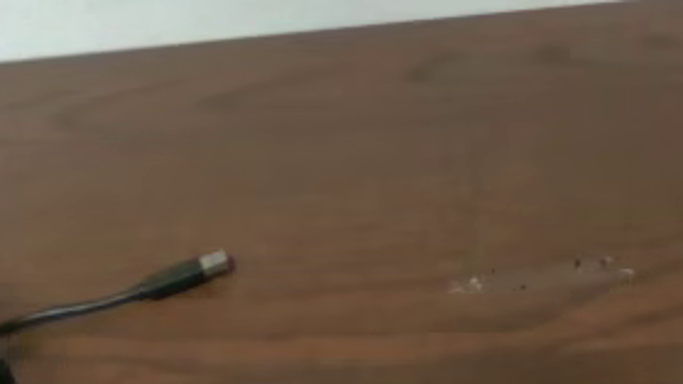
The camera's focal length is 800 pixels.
Which sits closer to the camera, the spot at (444, 50) or the spot at (74, 238), in this frame? Reply in plain English. Between the spot at (444, 50) and the spot at (74, 238), the lens is nearest to the spot at (74, 238).
distance from camera to the spot at (201, 169) (millimetres)? Reply in plain English. The camera's distance to the spot at (201, 169) comes out to 473 mm.
Tell which is farther away: the spot at (133, 292) or the spot at (512, 321). Reply in plain English. Comparing the spot at (512, 321) and the spot at (133, 292), the more distant object is the spot at (133, 292).
how far away is the spot at (471, 282) from the camera in this shot
Give it in millimetres. Reply in plain English. The spot at (471, 282) appears at a camera distance of 355 mm.
Camera-to-spot at (243, 382) range (millimetres)? Reply in plain English. Seen from the camera, the spot at (243, 382) lies at a depth of 331 mm.
